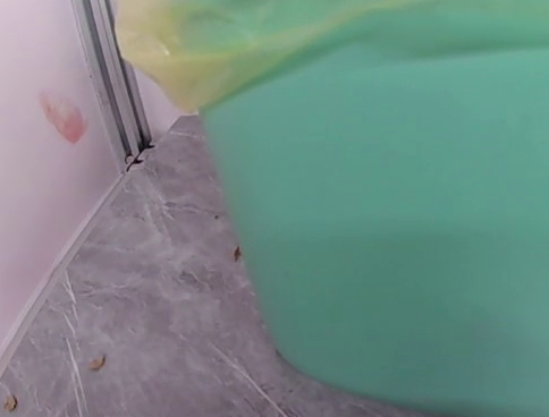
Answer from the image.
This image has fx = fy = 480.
Q: The spot at pixel (269, 352) is how far from the camera?
A: approximately 23.9 cm
Q: Estimate the camera's range to the spot at pixel (220, 201).
A: approximately 35.8 cm
Q: What's nearer the camera in this picture, the bin wall at (484, 247) or the spot at pixel (60, 138)?
A: the bin wall at (484, 247)
Q: Tell me which of the spot at pixel (234, 177) and the spot at pixel (251, 11) is more distant from the lens.
A: the spot at pixel (234, 177)
